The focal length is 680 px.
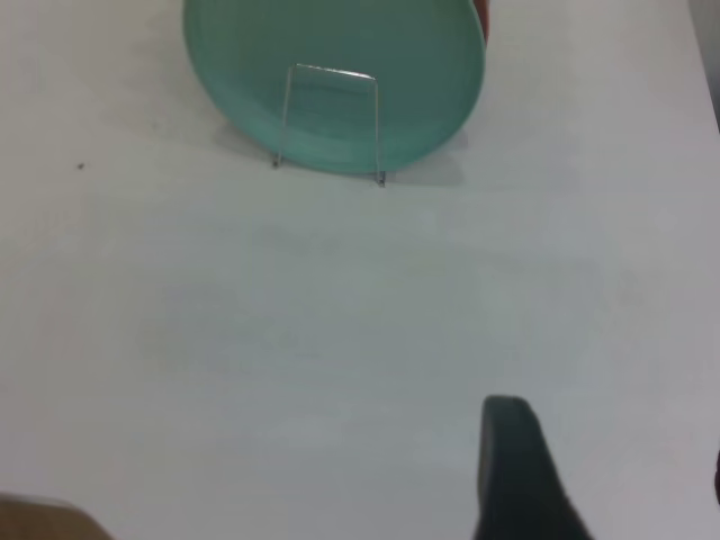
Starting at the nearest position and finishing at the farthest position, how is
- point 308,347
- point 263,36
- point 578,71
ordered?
1. point 308,347
2. point 263,36
3. point 578,71

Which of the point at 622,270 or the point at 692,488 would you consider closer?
the point at 692,488

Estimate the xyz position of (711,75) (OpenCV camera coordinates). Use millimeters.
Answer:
(354, -198, 683)

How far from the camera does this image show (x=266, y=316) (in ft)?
1.551

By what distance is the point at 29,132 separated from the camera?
0.543m

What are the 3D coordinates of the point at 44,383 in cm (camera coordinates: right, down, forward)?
(-19.6, 6.8, 43.9)

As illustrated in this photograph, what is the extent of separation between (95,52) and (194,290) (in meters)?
0.256

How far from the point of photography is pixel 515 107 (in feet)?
1.936

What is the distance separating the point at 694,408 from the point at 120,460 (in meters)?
0.369

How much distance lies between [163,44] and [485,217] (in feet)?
1.046

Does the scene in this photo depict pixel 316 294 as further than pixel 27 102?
No

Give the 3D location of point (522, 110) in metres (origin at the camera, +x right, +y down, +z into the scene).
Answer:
(0.144, -0.141, 0.589)

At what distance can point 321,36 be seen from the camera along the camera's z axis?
0.514m

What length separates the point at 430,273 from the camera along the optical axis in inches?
19.64

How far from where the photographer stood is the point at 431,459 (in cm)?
42.8

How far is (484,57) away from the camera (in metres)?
0.486

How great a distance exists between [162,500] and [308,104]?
12.29 inches

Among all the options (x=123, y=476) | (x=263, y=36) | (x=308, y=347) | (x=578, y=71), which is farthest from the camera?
(x=578, y=71)

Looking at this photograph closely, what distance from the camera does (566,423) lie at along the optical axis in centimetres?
44.7

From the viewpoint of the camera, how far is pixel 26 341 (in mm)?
453

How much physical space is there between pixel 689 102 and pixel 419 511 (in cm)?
43.3
